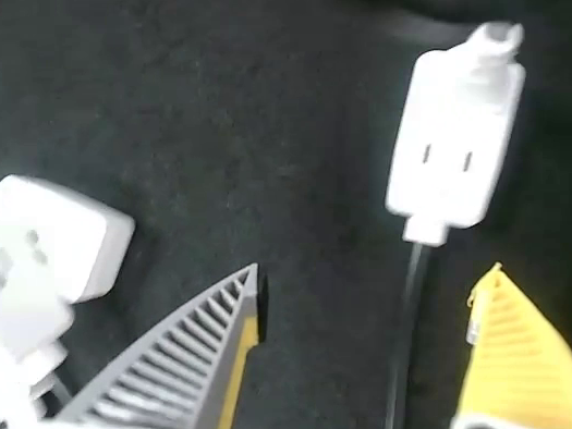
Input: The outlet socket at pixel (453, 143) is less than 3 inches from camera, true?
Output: No.
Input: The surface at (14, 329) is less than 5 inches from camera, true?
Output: No.
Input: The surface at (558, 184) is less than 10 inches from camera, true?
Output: Yes.
